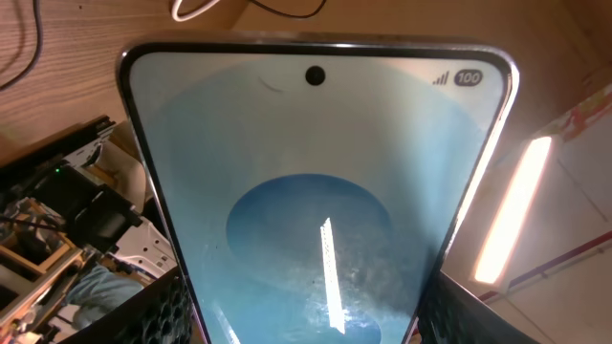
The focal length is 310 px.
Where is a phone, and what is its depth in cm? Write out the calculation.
Pixel: (317, 139)
Edge pixels: (153, 189), (474, 189)
Size in the image = 474 - 153 = 321 px
True size ≈ 7.0 cm
Depth = focal length * true size / size in the image = 310 * 7.0 / 321 = 6.8 cm
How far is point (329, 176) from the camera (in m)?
0.066
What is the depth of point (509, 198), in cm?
203.2
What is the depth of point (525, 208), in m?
1.966
